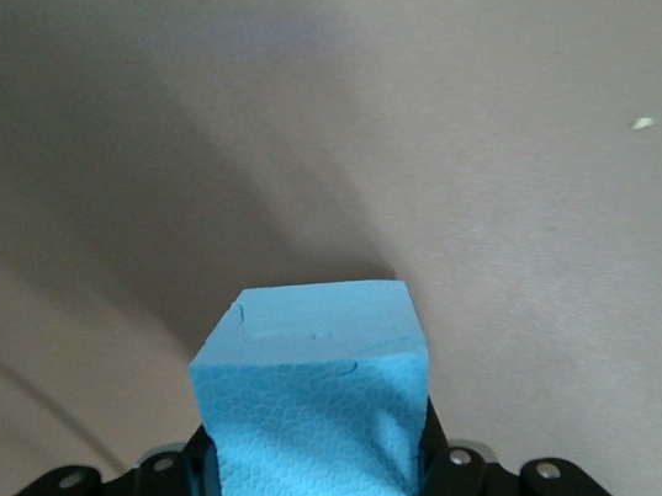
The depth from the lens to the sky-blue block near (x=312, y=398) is 0.126 m.
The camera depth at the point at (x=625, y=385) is 0.184 m.
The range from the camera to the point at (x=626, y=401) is 0.185 m.
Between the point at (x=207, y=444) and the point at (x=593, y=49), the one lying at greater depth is the point at (x=593, y=49).
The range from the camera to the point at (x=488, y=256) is 0.177 m.
